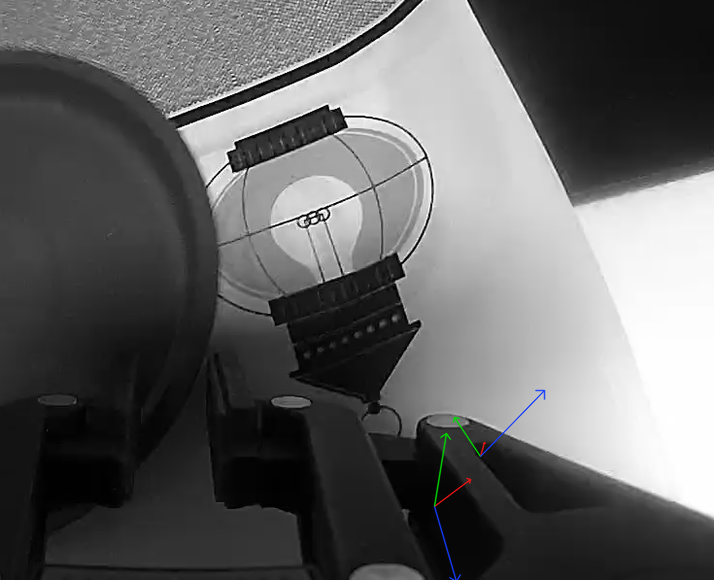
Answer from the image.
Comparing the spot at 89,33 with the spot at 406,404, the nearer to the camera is the spot at 406,404.
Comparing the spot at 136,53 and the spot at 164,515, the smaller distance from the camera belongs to the spot at 164,515.
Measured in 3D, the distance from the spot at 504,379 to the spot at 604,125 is 0.081 m.
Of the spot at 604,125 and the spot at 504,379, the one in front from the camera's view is the spot at 504,379.
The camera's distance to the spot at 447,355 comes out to 0.173 m.
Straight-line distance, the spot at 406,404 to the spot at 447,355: 0.015 m.
